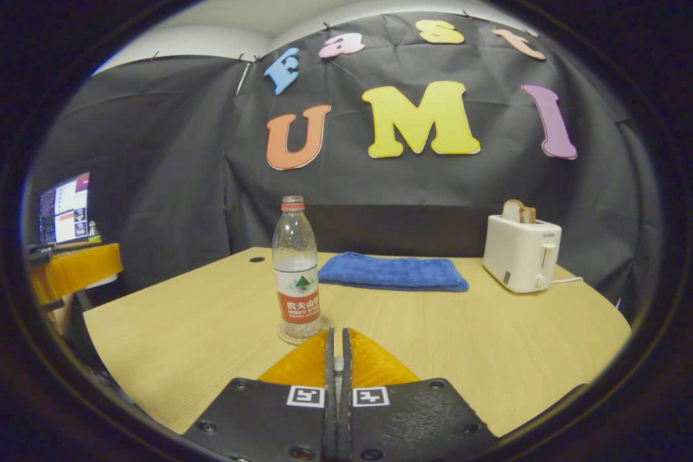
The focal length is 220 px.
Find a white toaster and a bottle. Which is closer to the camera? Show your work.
White toaster: pixel (521, 244), depth ~ 33.6 cm
Bottle: pixel (293, 242), depth ~ 27.0 cm
Compare the depths: 27.0 < 33.6
Closer to the camera: bottle
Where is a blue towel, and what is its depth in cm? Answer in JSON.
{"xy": [353, 269], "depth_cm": 54.0}
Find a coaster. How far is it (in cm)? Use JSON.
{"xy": [284, 336], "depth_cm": 32.0}
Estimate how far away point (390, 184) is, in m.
0.66
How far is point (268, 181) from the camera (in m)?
0.82
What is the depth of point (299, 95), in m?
0.68
